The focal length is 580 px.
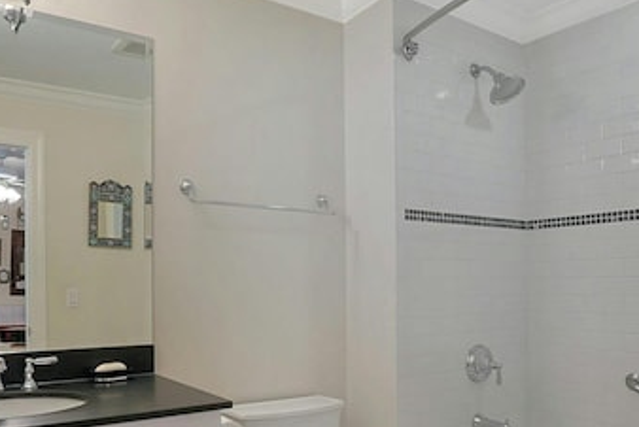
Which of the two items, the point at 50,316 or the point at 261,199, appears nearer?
the point at 50,316

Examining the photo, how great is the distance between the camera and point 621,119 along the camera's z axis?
265 cm

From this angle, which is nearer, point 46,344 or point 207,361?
point 46,344

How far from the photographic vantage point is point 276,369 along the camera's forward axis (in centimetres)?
226

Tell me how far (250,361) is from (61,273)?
782 mm

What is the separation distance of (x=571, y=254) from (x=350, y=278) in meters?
1.05

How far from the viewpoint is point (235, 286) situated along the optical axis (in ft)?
7.18

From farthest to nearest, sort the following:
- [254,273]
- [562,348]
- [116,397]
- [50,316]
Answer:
[562,348] → [254,273] → [50,316] → [116,397]

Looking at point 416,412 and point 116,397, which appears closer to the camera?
point 116,397

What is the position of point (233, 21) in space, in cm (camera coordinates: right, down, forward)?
(-34, -73, 232)

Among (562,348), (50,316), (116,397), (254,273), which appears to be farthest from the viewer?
(562,348)

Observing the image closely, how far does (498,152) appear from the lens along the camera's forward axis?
112 inches

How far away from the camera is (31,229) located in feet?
5.94

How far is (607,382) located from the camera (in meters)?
2.53

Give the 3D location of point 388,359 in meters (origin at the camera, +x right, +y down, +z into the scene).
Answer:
(0.28, 0.60, 2.32)

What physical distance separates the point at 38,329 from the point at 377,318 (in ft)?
4.25

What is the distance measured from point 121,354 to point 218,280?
1.48 ft

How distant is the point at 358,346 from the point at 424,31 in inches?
53.3

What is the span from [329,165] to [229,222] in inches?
22.1

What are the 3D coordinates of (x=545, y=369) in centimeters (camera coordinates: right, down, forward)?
(107, 75, 276)

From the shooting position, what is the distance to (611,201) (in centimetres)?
264

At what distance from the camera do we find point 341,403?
2162 mm

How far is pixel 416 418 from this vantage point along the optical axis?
233 cm
